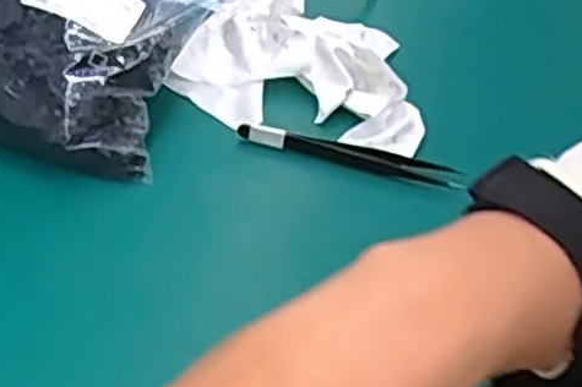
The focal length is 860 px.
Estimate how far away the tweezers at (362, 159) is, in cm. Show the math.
Opposite edges: (235, 131), (460, 179)
True size parallel to the image plane ≈ 12.7 cm
Apparent size = √((460 − 235)² + (179 − 131)²) = 230 px
Distance from the camera = focal length × true size ÷ apparent size = 860 × 12.7 ÷ 230 = 47.5 cm
